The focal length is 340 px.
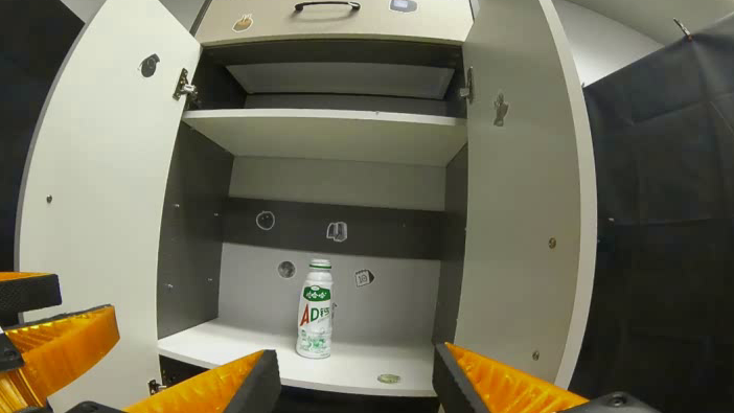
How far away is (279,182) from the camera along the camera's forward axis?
70.8 centimetres

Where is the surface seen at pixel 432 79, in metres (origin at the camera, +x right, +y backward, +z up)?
(0.135, -0.621, 0.288)

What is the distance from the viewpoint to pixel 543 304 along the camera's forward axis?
22.1 cm

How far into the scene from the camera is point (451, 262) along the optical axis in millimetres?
585

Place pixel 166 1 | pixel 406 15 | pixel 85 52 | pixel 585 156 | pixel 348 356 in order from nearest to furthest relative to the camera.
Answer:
pixel 585 156 < pixel 85 52 < pixel 406 15 < pixel 348 356 < pixel 166 1

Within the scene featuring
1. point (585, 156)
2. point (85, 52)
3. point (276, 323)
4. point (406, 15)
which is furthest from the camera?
point (276, 323)

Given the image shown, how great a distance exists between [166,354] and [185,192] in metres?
0.322

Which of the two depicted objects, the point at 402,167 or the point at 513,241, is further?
the point at 402,167

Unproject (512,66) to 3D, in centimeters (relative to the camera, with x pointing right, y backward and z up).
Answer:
(15.3, -29.5, 16.3)

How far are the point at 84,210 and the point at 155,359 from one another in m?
0.305

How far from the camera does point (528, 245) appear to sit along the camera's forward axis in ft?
0.863

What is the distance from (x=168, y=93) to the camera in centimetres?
42.4

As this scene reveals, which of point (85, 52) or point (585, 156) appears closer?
point (585, 156)

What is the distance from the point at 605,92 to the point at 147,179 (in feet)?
4.573

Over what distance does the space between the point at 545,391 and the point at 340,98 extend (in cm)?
76.1

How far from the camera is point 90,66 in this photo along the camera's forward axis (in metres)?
0.250

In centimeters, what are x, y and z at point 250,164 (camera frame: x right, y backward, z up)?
(-26.2, -71.4, 10.7)

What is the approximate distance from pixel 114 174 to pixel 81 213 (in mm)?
80

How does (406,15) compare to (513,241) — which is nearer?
(513,241)

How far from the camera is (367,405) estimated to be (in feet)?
2.274

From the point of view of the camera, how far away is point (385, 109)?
2.420 feet

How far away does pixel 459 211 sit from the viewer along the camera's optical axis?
0.559 m

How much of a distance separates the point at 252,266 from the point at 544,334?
0.615 meters
